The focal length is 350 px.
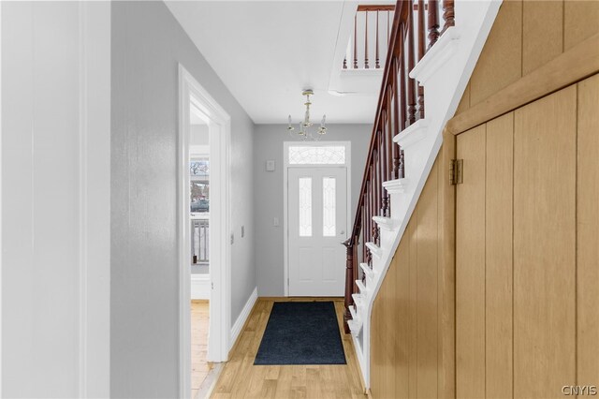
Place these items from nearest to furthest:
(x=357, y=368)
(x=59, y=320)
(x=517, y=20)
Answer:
(x=517, y=20)
(x=59, y=320)
(x=357, y=368)

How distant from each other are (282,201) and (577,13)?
14.3 ft

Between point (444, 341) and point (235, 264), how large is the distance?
2.63 m

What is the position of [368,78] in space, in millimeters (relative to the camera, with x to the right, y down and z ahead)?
(569, -1002, 2930)

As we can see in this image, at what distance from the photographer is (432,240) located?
134 centimetres

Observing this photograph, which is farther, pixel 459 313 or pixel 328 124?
pixel 328 124

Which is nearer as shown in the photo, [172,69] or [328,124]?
[172,69]

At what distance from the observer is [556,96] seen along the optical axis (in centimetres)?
68

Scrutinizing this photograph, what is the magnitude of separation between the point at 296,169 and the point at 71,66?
3917mm

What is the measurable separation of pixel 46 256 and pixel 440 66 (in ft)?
4.28

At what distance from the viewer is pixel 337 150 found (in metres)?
4.92

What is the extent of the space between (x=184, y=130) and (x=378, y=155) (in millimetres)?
1193

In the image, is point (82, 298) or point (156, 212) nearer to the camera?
point (82, 298)

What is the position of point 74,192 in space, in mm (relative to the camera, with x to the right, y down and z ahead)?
(-672, -21, 1058)

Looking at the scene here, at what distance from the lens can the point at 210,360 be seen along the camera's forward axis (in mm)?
3072

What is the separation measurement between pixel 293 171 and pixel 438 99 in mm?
3746

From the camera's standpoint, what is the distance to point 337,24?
2.08 m

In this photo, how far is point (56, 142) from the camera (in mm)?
986

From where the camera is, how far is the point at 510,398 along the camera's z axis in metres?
0.84

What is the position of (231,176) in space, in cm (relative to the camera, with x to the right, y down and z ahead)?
(-64, -22, 336)

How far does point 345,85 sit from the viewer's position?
3.07m

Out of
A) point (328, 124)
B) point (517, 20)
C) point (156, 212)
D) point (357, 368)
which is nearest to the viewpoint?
point (517, 20)

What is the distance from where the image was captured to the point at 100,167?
1174 mm
